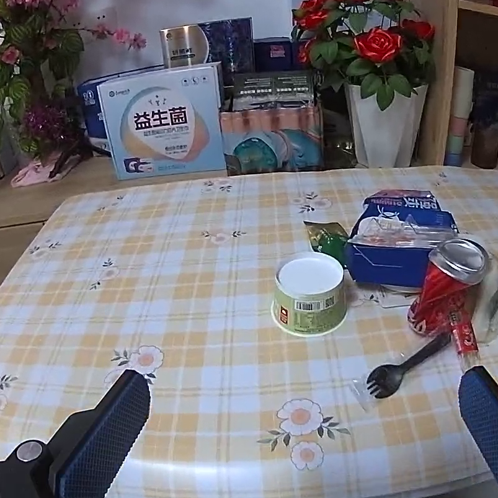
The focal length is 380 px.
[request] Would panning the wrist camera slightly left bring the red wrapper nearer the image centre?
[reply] no
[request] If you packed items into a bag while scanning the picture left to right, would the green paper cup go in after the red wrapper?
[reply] no
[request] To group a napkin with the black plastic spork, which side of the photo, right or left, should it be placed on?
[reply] right
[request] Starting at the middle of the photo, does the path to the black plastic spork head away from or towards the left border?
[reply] away from
